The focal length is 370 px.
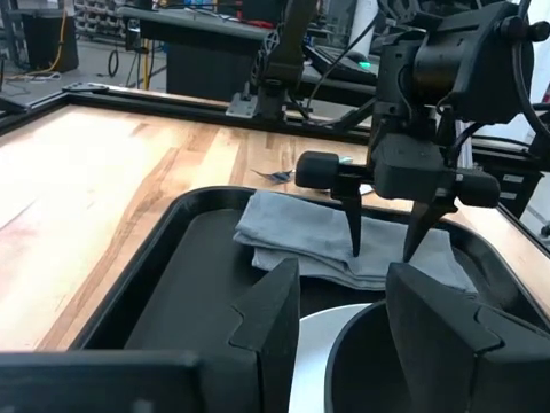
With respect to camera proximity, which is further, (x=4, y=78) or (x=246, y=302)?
(x=4, y=78)

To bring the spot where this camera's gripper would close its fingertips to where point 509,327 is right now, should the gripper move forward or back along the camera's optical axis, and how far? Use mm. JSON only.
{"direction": "back", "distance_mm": 45}

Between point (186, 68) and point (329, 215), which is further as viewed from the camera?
point (186, 68)

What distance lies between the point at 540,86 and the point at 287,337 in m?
3.85

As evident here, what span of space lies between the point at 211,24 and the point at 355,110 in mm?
531

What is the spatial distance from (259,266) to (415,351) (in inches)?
10.68

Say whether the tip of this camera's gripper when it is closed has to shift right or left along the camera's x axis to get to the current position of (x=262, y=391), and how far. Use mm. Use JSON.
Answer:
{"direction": "left", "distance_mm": 22}

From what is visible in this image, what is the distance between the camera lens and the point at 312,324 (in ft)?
0.90

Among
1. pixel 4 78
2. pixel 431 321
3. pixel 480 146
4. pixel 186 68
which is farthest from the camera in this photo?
pixel 4 78

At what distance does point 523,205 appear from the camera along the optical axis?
2.547 feet

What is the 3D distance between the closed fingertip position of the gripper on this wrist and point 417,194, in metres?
0.21

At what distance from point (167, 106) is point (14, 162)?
0.980 ft

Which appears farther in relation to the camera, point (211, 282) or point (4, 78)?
point (4, 78)

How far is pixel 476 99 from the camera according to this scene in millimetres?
247

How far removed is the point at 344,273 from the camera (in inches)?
14.06

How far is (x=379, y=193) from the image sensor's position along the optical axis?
298 mm

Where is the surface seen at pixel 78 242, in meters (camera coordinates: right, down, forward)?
(-0.180, 0.033, 0.360)

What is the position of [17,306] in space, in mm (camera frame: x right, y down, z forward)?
(-187, 73, 287)

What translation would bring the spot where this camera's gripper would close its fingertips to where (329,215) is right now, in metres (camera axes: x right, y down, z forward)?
(0.043, -0.010, 0.320)

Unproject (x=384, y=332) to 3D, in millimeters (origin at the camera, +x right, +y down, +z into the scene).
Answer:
(71, 81, 234)

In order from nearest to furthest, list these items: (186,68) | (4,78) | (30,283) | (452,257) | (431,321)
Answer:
1. (431,321)
2. (30,283)
3. (452,257)
4. (186,68)
5. (4,78)

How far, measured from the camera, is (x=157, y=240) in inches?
13.50

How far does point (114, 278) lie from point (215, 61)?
1309 millimetres

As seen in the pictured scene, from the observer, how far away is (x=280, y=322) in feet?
0.23

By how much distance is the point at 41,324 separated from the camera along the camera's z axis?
0.28m

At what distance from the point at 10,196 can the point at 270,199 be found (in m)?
0.27

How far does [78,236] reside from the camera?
36.7 centimetres
